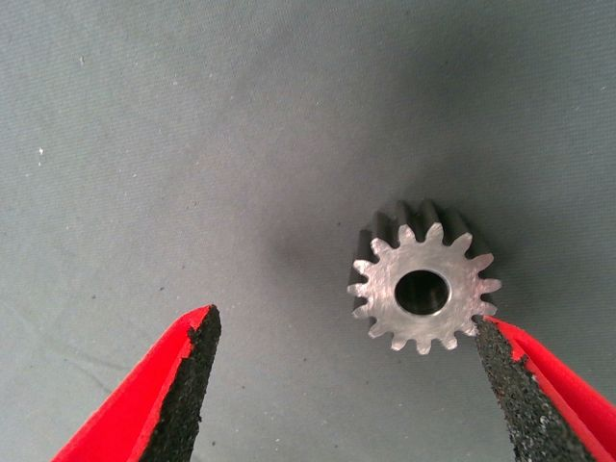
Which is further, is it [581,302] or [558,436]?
[581,302]

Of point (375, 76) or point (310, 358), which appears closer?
point (375, 76)

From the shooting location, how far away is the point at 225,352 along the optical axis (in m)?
0.157

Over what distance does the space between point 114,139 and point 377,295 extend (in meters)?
0.104

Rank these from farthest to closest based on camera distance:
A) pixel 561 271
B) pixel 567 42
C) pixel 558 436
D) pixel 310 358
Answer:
pixel 310 358 > pixel 561 271 > pixel 567 42 > pixel 558 436

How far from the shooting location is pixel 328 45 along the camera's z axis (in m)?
0.108

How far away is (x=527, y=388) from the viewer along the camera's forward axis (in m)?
0.074

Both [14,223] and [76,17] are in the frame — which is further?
[14,223]

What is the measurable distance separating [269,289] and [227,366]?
4.4 centimetres

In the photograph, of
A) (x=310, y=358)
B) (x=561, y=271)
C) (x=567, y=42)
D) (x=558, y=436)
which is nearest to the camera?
(x=558, y=436)

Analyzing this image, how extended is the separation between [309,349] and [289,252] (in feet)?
0.140

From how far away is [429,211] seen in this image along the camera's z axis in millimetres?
111

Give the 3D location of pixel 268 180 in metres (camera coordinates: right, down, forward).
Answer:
(-0.016, -0.018, 0.126)

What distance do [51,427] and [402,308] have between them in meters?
0.204

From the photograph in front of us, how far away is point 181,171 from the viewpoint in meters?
0.130

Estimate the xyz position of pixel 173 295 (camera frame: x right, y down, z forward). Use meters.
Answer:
(-0.057, 0.024, 0.150)

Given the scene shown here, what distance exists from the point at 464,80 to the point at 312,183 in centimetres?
5.4

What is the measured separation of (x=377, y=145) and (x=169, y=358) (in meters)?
0.082

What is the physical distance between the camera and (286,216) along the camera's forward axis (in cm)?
13.0

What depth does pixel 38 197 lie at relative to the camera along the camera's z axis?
0.144 m

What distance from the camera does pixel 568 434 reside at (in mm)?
63

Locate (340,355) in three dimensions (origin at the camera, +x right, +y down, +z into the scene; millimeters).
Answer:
(10, 48, 148)

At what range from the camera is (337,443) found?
166 mm
